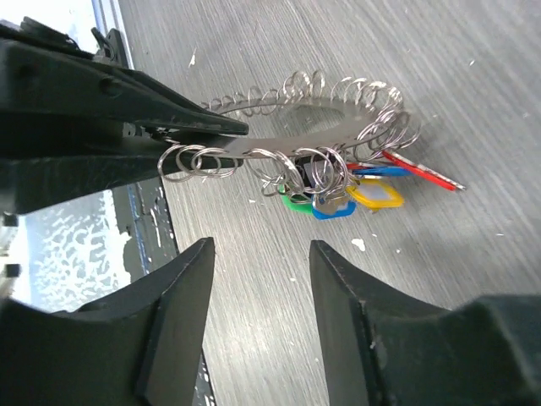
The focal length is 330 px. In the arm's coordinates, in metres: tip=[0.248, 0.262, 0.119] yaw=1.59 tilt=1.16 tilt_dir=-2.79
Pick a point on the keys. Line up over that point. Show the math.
Keys: pixel (365, 188)
Spot straight below the gripper: (352, 253)
Error right in the picture ~ 0.033 m
Error up in the picture ~ 0.031 m
Picture right, in the arm's axes = (cos(yaw), sin(yaw)) = (cos(1.59), sin(1.59)) = (-0.019, 1.000)
Picture up, in the arm's axes = (-sin(yaw), cos(yaw)) = (-1.000, -0.019)
Move = error right * picture right + error up * picture up = 0.033 * (-0.019, 1.000) + 0.031 * (-1.000, -0.019) = (-0.032, 0.032) m
Goal = tip + move = (0.248, 0.262) + (-0.032, 0.032) = (0.216, 0.294) m
Distance to move = sqrt((-0.032)**2 + 0.032**2) = 0.045 m
Lined up before moving (within 0.02 m)? 0.045 >= 0.02, so no
